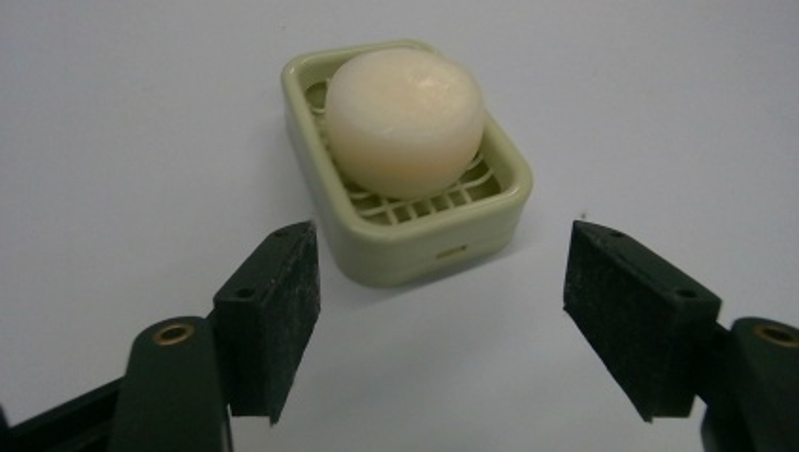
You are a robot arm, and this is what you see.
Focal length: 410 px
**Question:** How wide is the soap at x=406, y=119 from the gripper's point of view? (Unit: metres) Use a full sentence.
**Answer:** The estimated width of the soap at x=406, y=119 is 0.065 m.

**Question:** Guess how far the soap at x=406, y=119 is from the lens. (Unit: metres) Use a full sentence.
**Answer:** Along the camera's viewing axis, the soap at x=406, y=119 is 0.156 m out.

